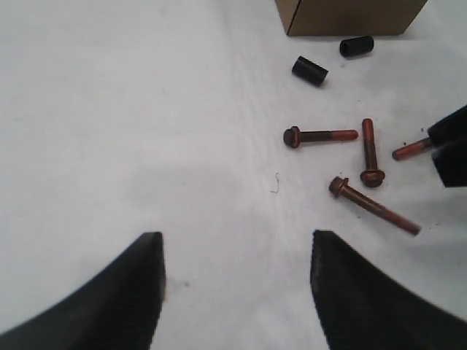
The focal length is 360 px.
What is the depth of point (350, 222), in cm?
30.4
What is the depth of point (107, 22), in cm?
37.0
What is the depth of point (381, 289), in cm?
8.1
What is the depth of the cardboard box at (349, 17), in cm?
40.9
